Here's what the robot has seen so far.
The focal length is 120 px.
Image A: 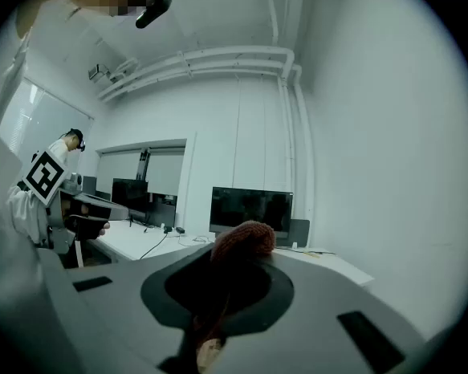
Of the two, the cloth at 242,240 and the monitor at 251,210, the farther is the monitor.
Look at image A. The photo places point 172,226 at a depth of 1.069 m.
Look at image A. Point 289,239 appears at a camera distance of 0.951 m.
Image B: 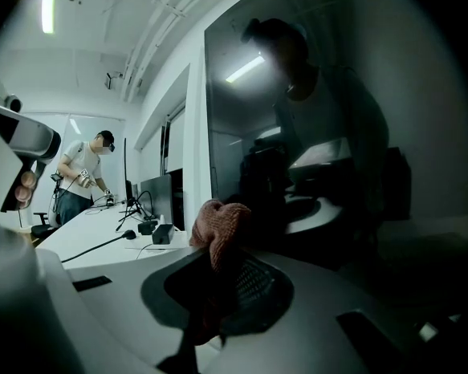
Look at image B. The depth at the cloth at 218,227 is 0.087 m.
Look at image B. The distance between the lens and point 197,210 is 0.499 m.
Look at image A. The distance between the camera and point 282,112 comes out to 1.262 m.
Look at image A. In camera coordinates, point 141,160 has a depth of 1.477 m.
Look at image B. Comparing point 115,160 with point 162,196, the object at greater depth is point 115,160.
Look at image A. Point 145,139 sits 1.338 m from the camera.
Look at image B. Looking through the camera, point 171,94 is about 0.812 m away.
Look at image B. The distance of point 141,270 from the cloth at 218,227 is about 0.057 m.
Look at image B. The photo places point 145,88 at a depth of 1.700 m.
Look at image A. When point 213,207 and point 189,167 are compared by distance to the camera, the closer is point 213,207.
